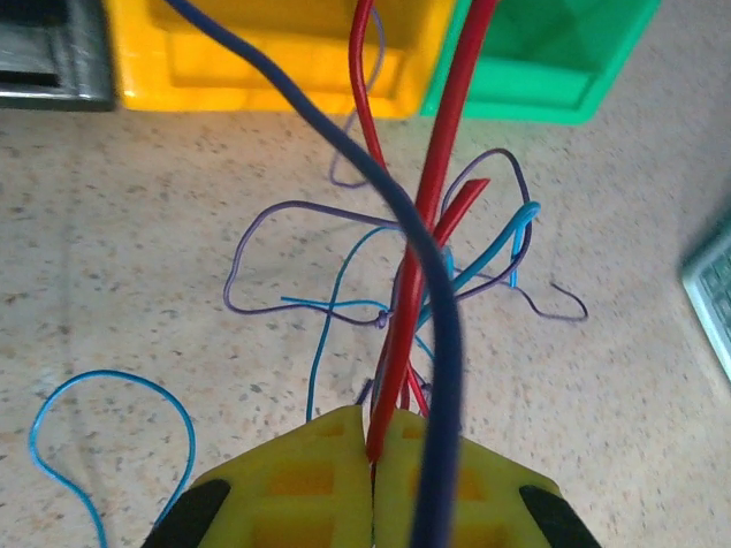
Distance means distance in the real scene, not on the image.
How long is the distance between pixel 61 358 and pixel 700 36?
0.522 metres

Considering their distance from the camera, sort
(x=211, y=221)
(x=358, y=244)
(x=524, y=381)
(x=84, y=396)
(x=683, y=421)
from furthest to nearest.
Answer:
(x=683, y=421) → (x=524, y=381) → (x=358, y=244) → (x=211, y=221) → (x=84, y=396)

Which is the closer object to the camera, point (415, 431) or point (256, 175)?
point (415, 431)

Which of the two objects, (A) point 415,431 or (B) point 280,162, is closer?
(A) point 415,431

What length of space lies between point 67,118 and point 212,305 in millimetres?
89

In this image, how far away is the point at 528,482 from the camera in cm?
6.4

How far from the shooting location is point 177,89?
15.1 cm

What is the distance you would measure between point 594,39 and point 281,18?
0.545 feet

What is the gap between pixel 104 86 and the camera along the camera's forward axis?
14.1 centimetres

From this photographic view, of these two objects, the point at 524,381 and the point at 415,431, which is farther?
the point at 524,381

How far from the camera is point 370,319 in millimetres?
212

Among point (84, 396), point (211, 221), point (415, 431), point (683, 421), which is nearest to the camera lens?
point (415, 431)

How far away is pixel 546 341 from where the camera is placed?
0.853ft

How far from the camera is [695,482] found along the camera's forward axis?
303 millimetres

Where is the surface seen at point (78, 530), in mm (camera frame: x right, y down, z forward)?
(-98, 88, 152)

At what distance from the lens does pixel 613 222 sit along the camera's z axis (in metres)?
0.302

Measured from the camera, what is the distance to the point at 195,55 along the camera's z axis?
0.488 ft

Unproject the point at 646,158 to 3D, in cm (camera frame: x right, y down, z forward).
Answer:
(20.9, -8.6, 32.9)

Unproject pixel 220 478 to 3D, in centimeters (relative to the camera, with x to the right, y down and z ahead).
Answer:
(-2.1, 3.0, 6.6)

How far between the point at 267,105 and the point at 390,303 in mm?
104

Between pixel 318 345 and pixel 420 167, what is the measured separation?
108 millimetres

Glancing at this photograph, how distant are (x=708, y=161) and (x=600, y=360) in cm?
22.1

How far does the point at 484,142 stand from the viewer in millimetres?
259
